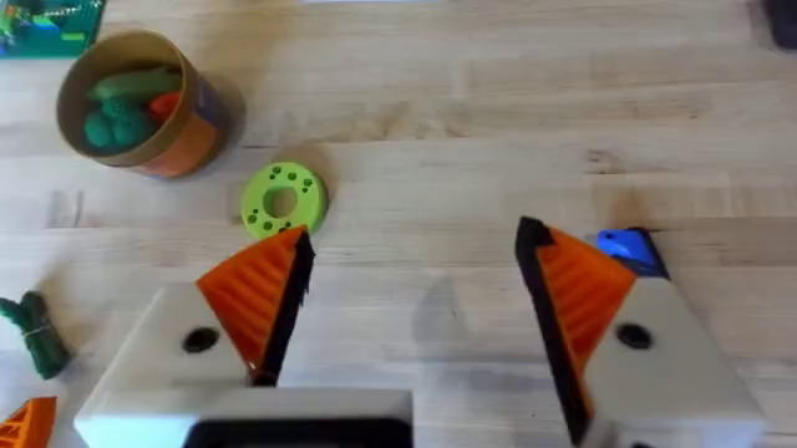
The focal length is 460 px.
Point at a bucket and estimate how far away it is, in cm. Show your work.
Position in the image: (183, 144)
Opposite edges: (94, 160), (190, 64)
Apparent size = √((190 − 94)² + (160 − 64)²) = 136 px
Physical size ≈ 12.6 cm
Distance = focal length × physical size ÷ apparent size = 460 × 12.6 ÷ 136 = 42.6 cm
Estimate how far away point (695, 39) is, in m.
0.47
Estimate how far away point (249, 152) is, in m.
0.52
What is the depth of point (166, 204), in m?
0.52
